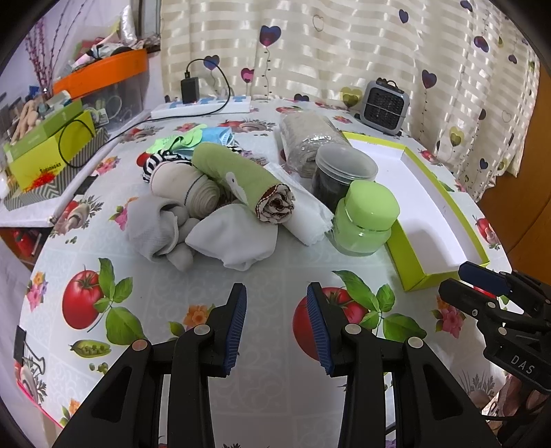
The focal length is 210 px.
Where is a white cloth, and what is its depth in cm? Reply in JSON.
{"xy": [232, 235], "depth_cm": 16.2}
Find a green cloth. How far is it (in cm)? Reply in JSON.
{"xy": [253, 185], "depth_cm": 15.5}
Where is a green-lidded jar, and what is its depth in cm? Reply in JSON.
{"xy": [366, 213], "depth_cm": 15.9}
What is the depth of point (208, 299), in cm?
16.3
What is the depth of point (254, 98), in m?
0.535
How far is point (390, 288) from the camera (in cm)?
18.0
